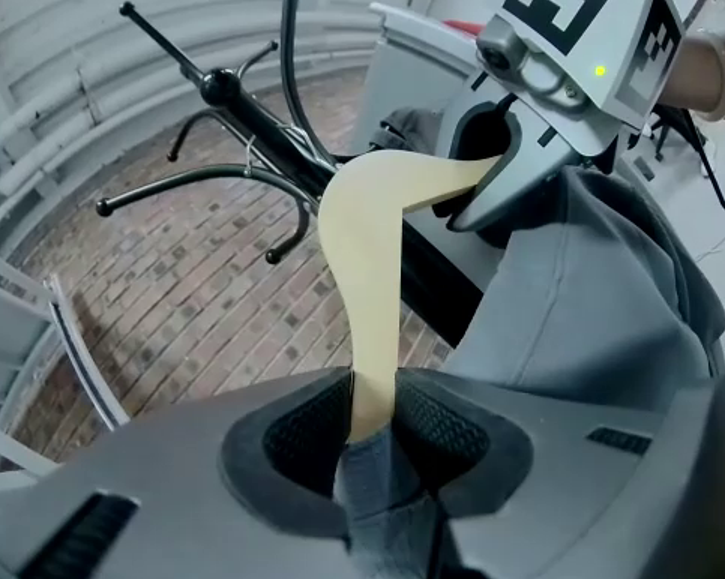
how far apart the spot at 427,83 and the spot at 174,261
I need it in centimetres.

79.6

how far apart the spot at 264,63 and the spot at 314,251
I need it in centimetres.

122.7

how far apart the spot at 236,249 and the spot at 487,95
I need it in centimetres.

72.5

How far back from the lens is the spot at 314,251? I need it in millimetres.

715

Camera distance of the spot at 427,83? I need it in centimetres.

27.9

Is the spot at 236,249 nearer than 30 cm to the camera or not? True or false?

False

